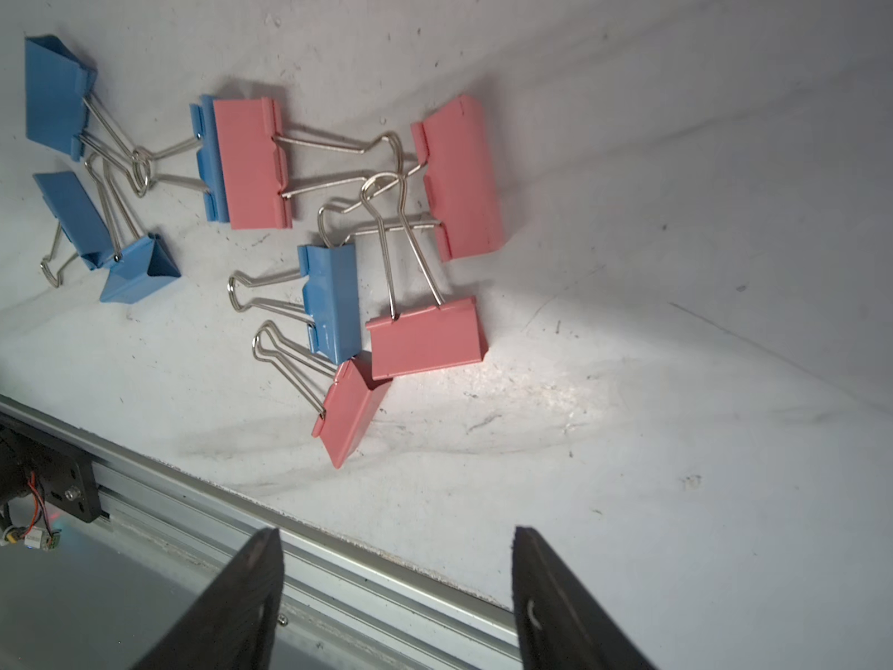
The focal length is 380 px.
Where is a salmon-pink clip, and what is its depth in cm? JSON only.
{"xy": [349, 406], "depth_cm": 18.5}
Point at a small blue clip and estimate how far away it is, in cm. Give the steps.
Pixel: (58, 85)
Edge pixels: (25, 97), (85, 97)
Apparent size = 85 - 25 = 60 px
True size ≈ 3.2 cm
Depth = focal length · true size / apparent size = 380 · 3.2 / 60 = 20.3 cm
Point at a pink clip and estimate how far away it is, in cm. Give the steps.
Pixel: (449, 135)
Edge pixels: (424, 184), (493, 170)
Apparent size = √((493 - 424)² + (184 - 170)²) = 70 px
True size ≈ 2.5 cm
Depth = focal length · true size / apparent size = 380 · 2.5 / 70 = 13.6 cm
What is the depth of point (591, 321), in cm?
14.4
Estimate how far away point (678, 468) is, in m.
0.148
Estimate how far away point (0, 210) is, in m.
0.262
